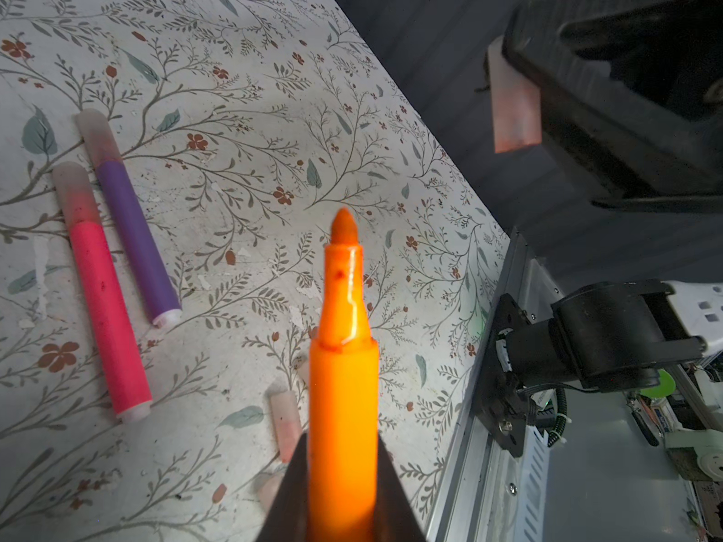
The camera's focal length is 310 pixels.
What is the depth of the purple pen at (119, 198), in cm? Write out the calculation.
Actual size ≈ 13.7 cm
Opposite edges: (84, 109), (170, 326)
Apparent size = √((170 − 84)² + (326 − 109)²) = 233 px
Depth = focal length × actual size ÷ apparent size = 310 × 13.7 ÷ 233 = 18.2 cm
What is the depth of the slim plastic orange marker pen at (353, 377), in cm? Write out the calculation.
Actual size ≈ 1.4 cm
Opposite edges: (310, 377), (378, 378)
Apparent size = √((378 − 310)² + (378 − 377)²) = 68 px
Depth = focal length × actual size ÷ apparent size = 310 × 1.4 ÷ 68 = 6.4 cm
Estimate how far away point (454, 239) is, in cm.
42.0
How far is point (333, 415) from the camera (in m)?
0.061
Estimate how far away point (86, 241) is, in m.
0.158
